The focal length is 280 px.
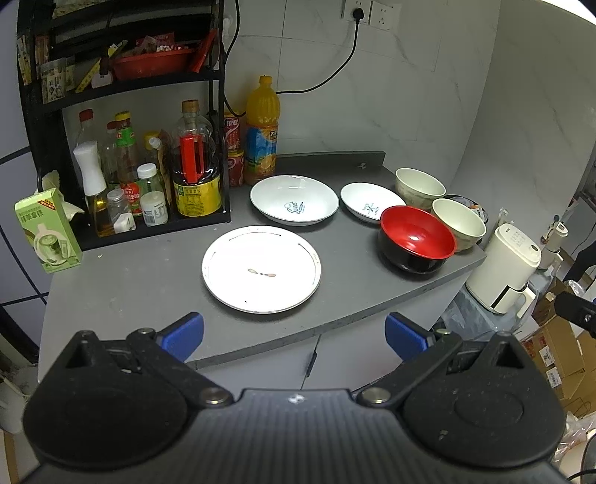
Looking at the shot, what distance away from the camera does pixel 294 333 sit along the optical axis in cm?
39.8

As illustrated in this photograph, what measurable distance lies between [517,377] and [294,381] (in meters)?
0.600

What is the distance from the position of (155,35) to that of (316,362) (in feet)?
2.516

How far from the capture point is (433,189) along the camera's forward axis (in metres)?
0.714

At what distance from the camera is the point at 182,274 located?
455 millimetres

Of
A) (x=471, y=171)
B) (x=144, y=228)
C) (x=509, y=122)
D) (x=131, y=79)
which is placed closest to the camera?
(x=131, y=79)

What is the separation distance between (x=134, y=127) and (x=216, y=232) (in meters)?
0.328

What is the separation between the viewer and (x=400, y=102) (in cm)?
78.8

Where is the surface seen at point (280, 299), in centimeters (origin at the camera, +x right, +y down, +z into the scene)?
(-2.3, 8.2, 43.0)

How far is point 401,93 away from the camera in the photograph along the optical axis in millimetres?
764

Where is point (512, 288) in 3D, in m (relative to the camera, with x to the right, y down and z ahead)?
(0.685, 0.132, 0.673)

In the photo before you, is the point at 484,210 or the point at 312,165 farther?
the point at 484,210

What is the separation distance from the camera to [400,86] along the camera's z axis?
744mm

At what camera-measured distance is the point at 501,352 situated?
7.5 centimetres

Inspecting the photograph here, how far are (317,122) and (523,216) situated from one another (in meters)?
0.947

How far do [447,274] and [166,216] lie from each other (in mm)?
610

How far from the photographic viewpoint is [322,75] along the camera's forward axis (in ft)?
2.102

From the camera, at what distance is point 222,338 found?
1.238 ft

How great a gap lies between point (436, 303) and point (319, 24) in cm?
77.6

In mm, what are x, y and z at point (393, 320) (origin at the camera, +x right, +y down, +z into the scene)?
(47, 35, 124)

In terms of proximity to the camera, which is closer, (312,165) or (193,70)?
(193,70)

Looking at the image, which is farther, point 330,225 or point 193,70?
point 330,225

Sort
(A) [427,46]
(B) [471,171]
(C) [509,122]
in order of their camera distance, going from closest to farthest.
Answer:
1. (A) [427,46]
2. (C) [509,122]
3. (B) [471,171]
